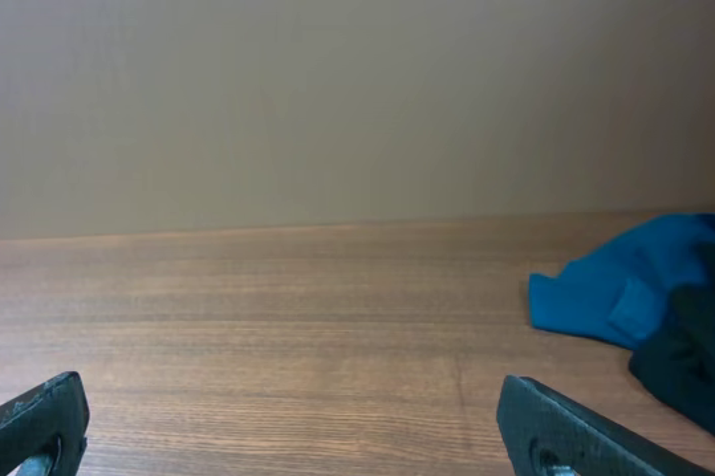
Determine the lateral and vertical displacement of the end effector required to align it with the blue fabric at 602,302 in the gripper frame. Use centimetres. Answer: Right 27.3 centimetres, down 14.5 centimetres
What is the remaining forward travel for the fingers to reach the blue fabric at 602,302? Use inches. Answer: 10.2 inches
